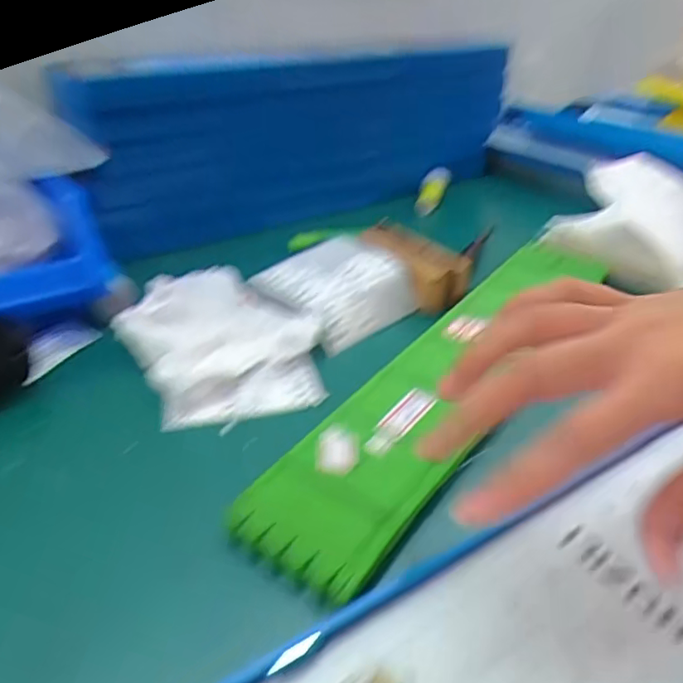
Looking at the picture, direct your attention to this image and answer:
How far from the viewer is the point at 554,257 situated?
1.544ft

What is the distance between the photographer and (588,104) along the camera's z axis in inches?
33.23

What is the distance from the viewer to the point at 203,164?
0.486 meters

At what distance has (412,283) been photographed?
414 mm

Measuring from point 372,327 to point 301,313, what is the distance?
0.051m

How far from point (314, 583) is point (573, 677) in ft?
0.312

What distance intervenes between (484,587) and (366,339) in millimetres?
187

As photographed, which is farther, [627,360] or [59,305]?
[59,305]

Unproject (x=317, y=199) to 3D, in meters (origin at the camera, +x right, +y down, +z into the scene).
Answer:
(-0.023, -0.138, 0.563)

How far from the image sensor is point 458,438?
212mm

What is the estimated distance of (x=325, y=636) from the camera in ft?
0.664

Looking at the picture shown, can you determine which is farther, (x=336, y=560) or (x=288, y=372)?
(x=288, y=372)

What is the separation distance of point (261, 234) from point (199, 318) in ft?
0.635

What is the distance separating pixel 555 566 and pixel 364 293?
21.5 centimetres

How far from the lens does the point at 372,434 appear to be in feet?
0.943

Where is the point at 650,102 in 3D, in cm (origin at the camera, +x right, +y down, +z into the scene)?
(42.4, -32.8, 79.7)

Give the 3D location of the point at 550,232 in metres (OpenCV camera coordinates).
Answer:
(0.180, -0.094, 0.499)

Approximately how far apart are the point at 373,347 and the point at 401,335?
0.025 meters

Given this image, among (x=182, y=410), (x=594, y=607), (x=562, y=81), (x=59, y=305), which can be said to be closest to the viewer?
(x=594, y=607)

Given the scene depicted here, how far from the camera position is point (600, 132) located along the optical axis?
26.45 inches

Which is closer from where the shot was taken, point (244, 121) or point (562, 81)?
point (244, 121)

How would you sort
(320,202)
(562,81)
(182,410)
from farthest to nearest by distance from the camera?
(562,81)
(320,202)
(182,410)

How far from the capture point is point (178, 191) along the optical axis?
0.484 meters
